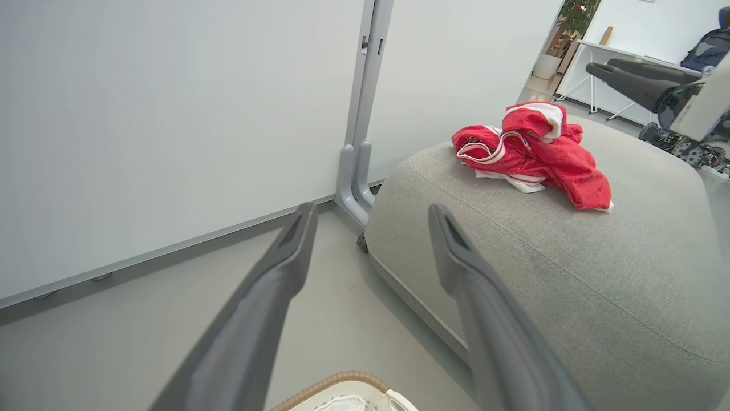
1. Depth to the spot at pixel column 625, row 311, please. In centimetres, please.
About 32.5 centimetres.
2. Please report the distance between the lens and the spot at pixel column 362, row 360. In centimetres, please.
Roughly 55.4 centimetres from the viewpoint.
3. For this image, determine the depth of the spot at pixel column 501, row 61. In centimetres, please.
Somewhere near 98.8 centimetres.
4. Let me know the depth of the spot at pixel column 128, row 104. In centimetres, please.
That's 41.5 centimetres.
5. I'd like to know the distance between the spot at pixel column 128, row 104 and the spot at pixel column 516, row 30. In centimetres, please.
approx 115.0 centimetres
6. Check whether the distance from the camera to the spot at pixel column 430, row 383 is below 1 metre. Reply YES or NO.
YES
